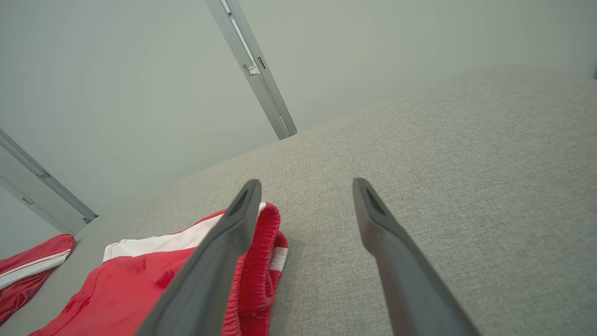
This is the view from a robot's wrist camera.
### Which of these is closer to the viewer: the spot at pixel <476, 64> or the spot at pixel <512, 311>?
The spot at pixel <512, 311>, it seems.

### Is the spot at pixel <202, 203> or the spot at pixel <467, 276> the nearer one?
The spot at pixel <467, 276> is nearer.

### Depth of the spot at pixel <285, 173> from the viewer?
Roughly 0.338 m from the viewpoint.

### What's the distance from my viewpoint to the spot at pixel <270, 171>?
It's about 0.362 m away.

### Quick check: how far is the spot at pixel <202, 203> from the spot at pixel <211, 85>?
Roughly 0.473 m.

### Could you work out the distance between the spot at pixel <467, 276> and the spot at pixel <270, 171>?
Estimated: 0.270 m.

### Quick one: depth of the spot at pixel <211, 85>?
The camera is 0.708 m from the spot at pixel <211, 85>.

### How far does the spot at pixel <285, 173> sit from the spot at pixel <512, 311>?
Best guess: 0.264 m.

